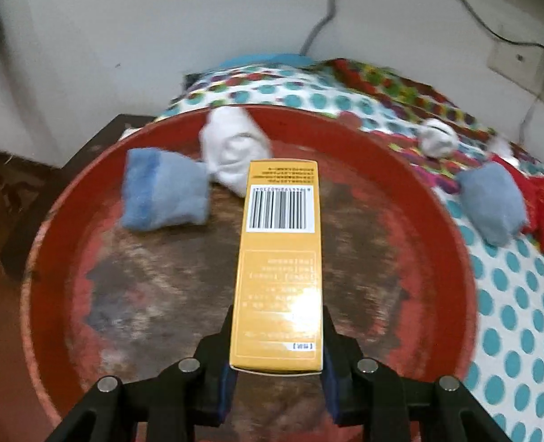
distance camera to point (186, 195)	19.5 centimetres
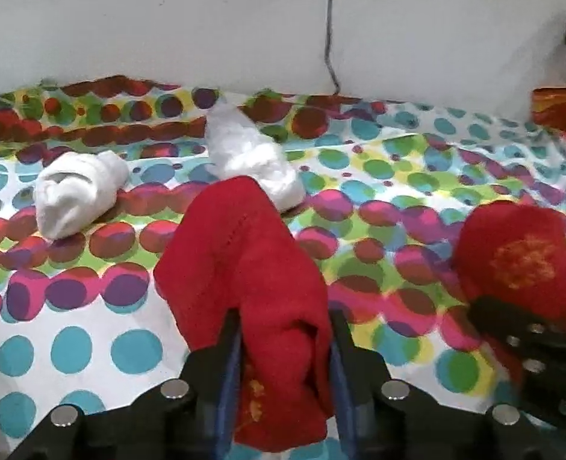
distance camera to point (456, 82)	31.9 centimetres
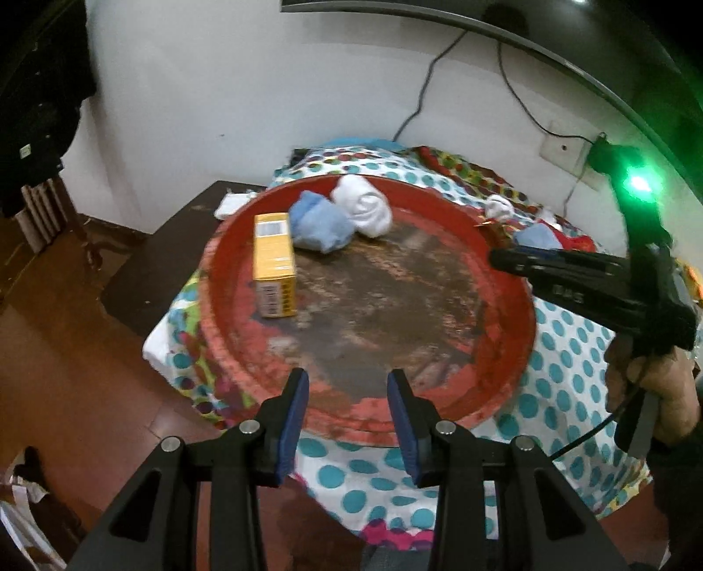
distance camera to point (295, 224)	26.5 centimetres
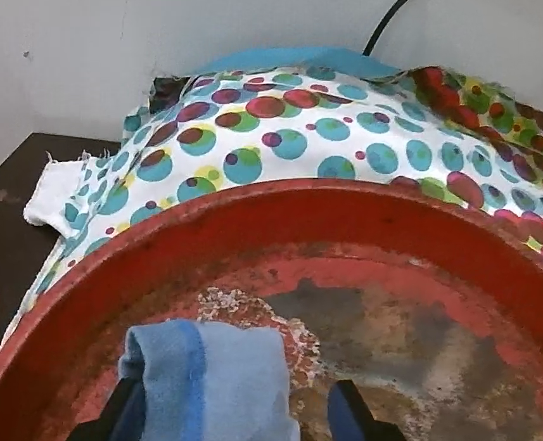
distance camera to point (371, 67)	32.5 centimetres
